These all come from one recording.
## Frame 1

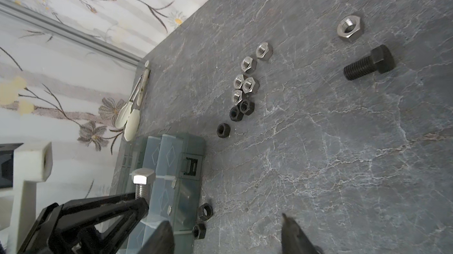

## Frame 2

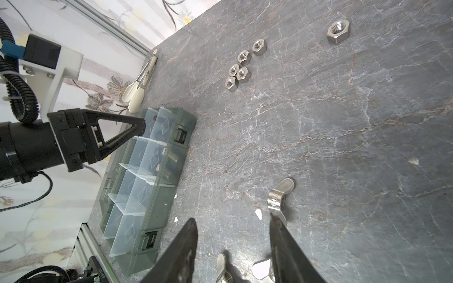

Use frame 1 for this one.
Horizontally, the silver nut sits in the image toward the right.
